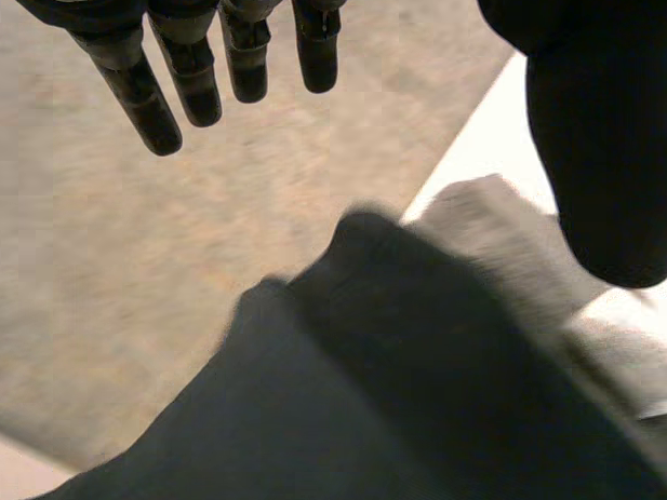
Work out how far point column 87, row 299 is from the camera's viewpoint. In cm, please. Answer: 46.1 cm
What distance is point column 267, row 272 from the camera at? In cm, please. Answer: 51.4 cm
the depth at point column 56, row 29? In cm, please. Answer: 43.8 cm
